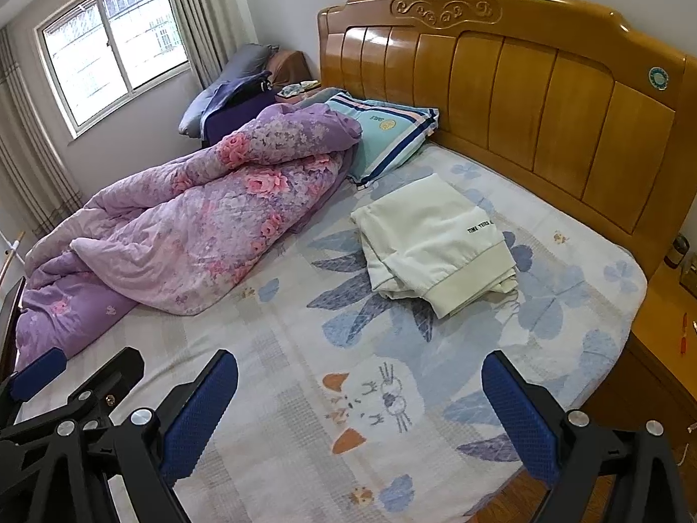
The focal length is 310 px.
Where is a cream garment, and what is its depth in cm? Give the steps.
Pixel: (432, 245)
Endpoints: (368, 272), (494, 224)
Size in the image = sqrt((494 - 368)**2 + (272 - 224)**2) = 135 px
True size ~ 39.2 cm
Depth = focal length * true size / size in the image = 310 * 39.2 / 135 = 90.0 cm
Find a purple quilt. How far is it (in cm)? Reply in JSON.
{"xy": [132, 231], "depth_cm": 97.1}
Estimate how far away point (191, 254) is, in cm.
94.1
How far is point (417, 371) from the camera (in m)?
0.733
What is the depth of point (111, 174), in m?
2.356
